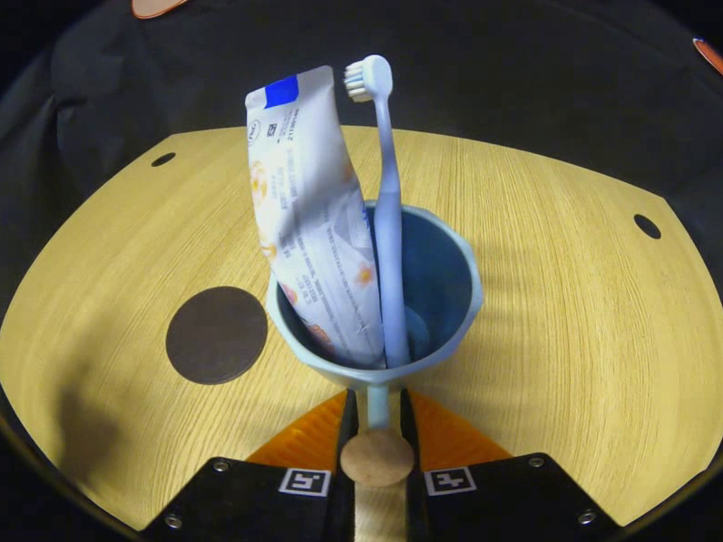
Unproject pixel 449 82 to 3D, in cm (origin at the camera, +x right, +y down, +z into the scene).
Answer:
(11.4, -28.8, 29.9)

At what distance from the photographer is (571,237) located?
0.247 m

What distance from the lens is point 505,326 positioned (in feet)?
0.633

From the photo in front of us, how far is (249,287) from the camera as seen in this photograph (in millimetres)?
225

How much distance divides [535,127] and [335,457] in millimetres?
466

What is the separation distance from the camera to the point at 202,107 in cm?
39.4

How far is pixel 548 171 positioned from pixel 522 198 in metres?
0.109

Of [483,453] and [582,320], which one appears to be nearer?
[483,453]

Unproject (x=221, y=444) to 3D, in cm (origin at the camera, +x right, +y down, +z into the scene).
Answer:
(-9.4, 13.0, 14.4)

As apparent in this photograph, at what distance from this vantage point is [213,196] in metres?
0.316

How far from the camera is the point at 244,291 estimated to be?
0.731ft

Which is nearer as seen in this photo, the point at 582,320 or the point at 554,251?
the point at 582,320

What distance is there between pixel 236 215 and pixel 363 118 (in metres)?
0.283

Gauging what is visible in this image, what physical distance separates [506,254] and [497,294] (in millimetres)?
51

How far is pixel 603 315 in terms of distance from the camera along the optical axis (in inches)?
7.36

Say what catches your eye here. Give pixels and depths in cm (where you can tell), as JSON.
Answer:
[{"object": "pale blue cup", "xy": [457, 292]}, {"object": "dark round coaster", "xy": [217, 334]}, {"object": "light blue toothbrush", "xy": [385, 206], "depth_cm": 10.7}, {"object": "white toothpaste tube", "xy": [307, 217]}, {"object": "wooden desktop", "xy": [590, 315], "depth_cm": 18.9}]

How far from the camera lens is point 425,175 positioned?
0.322m

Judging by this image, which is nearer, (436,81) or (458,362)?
(458,362)
